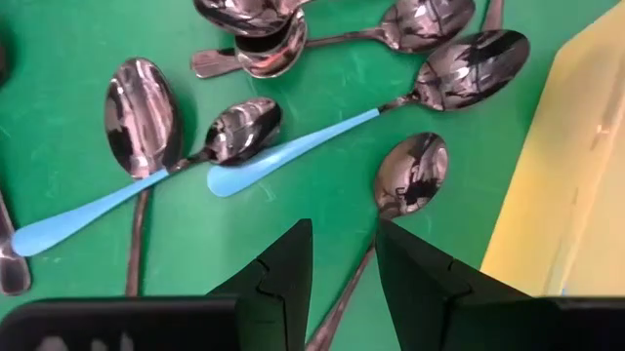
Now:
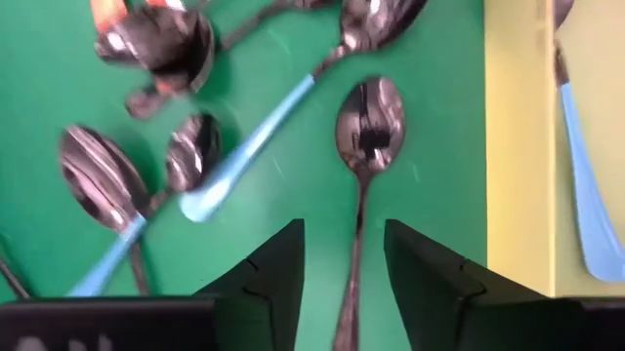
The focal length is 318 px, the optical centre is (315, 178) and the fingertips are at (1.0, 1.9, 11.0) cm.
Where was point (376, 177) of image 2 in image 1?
[395, 219]
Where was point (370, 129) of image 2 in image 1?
[417, 177]
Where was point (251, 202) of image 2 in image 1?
[274, 195]
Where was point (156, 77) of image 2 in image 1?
[236, 46]
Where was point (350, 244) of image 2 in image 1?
[350, 271]
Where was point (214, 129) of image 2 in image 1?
[281, 118]
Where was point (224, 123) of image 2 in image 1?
[284, 116]
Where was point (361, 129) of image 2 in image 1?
[410, 174]
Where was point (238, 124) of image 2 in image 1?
[294, 122]
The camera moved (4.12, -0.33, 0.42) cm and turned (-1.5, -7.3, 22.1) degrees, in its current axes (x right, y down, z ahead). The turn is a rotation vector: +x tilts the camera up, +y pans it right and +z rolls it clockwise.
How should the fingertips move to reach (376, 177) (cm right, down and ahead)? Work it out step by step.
Same point in image 1: (395, 219)
Lens distortion: small
Corrected for the turn = (395, 219) rotated by (1.5, 7.3, -22.1) degrees = (447, 170)
Parallax in x = 447 - 376 = 71 px
Pixels from centre = 447 - 315 = 132 px
Depth = (focal length * move right - pixels from centre * move ahead) / parallax = (318 * 4.12 - 132 * 0.42) / 71 = (1310.16 - 55.44) / 71 = 1254.72 / 71 = 17.7 cm
Right of the camera = (x - centre x) * depth / focal length = (376 - 315) * 17.7 / 318 = 3.4 cm
Down from the camera = (y - centre y) * depth / focal length = (177 - 178) * 17.7 / 318 = -0.1 cm
Offset = (right, down, depth) - fingertips = (3.4, -0.1, 17.7) - (1.0, 1.9, 11.0) = (2.4, -2.0, 6.7) cm
Between the fingers? no
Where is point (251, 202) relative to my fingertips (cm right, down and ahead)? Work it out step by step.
Same point in image 1: (274, 195)
Lens distortion: small
Corrected for the turn = (274, 195) rotated by (1.5, 7.3, -22.1) degrees = (322, 193)
Parallax in x = 322 - 251 = 71 px
Pixels from centre = 322 - 315 = 7 px
Depth = (focal length * move right - pixels from centre * move ahead) / parallax = (318 * 4.12 - 7 * 0.42) / 71 = (1310.16 - 2.94) / 71 = 1307.22 / 71 = 18.4 cm
Right of the camera = (x - centre x) * depth / focal length = (251 - 315) * 18.4 / 318 = -3.7 cm
Down from the camera = (y - centre y) * depth / focal length = (202 - 178) * 18.4 / 318 = 1.4 cm
Offset = (right, down, depth) - fingertips = (-3.7, 1.4, 18.4) - (1.0, 1.9, 11.0) = (-4.7, -0.5, 7.4) cm
Between the fingers? no
